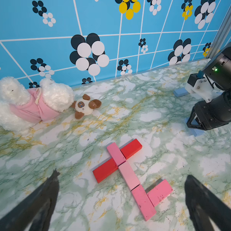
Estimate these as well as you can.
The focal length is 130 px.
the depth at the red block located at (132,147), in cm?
38.3

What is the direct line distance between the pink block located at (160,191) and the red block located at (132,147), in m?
0.123

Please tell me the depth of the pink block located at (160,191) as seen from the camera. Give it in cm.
31.1

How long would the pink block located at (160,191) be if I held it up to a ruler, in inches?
2.3

